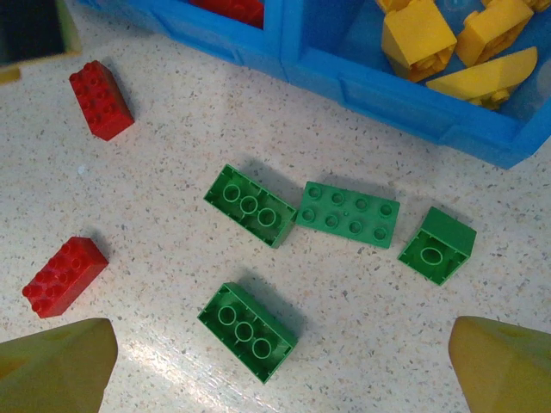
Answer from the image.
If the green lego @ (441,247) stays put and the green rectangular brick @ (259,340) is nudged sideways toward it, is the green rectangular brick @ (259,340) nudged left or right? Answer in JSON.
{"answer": "right"}
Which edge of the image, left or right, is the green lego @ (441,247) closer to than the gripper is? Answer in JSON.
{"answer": "right"}
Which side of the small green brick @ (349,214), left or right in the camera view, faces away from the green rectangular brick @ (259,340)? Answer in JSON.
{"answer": "right"}
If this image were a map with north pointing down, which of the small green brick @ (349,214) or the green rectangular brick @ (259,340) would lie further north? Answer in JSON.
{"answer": "the green rectangular brick"}
